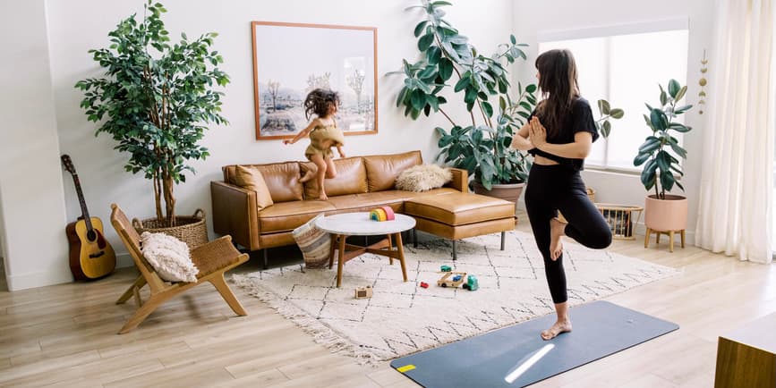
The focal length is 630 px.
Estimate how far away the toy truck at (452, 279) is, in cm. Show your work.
Opposite edges: (438, 279), (466, 280)
Actual size ~ 19.2 cm
Size in the image = sqrt((466 - 438)**2 + (280 - 279)**2) = 28 px
Depth = focal length * actual size / size in the image = 630 * 19.2 / 28 = 432.0 cm
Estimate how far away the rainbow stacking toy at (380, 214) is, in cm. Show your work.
Opposite edges: (369, 215), (394, 212)
Actual size ~ 18.6 cm
Size in the image = sqrt((394 - 369)**2 + (215 - 212)**2) = 25 px
Depth = focal length * actual size / size in the image = 630 * 18.6 / 25 = 468.7 cm
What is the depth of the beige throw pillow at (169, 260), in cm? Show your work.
Opposite edges: (140, 235), (196, 281)
Actual size ~ 41.6 cm
Size in the image = sqrt((196 - 140)**2 + (281 - 235)**2) = 72 px
Depth = focal length * actual size / size in the image = 630 * 41.6 / 72 = 364.0 cm
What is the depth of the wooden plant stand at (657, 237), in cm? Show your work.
Opposite edges: (643, 239), (685, 241)
Actual size ~ 35.3 cm
Size in the image = sqrt((685 - 643)**2 + (241 - 239)**2) = 42 px
Depth = focal length * actual size / size in the image = 630 * 35.3 / 42 = 529.5 cm
